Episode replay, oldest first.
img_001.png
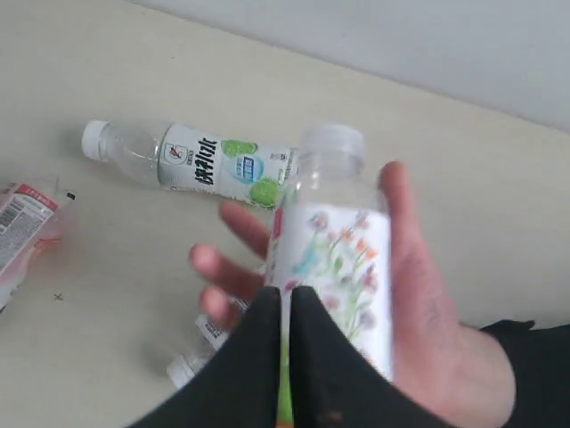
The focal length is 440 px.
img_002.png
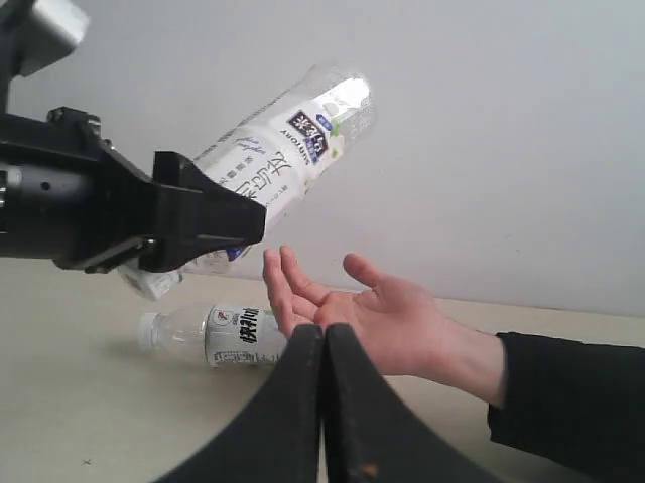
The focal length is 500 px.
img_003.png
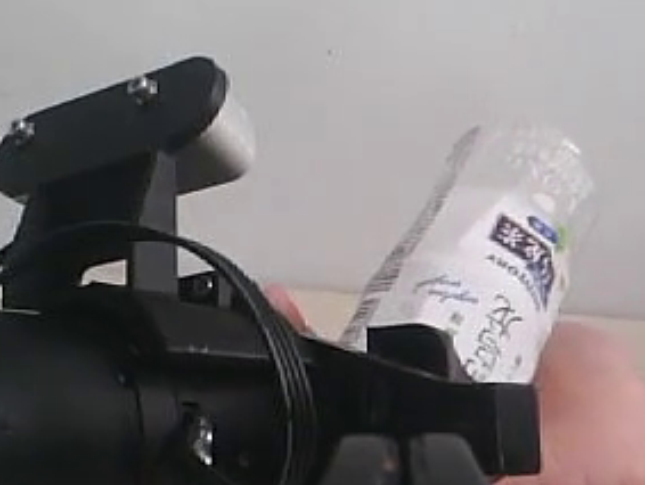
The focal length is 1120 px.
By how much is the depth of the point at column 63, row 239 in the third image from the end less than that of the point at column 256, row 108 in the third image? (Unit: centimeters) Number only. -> 27.7
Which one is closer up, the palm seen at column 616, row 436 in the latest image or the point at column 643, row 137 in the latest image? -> palm seen at column 616, row 436 in the latest image
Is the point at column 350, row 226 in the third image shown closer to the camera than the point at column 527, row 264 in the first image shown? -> Nope.
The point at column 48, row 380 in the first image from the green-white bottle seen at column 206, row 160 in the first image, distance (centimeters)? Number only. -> 23.6
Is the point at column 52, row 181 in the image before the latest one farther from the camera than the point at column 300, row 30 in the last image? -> Nope.
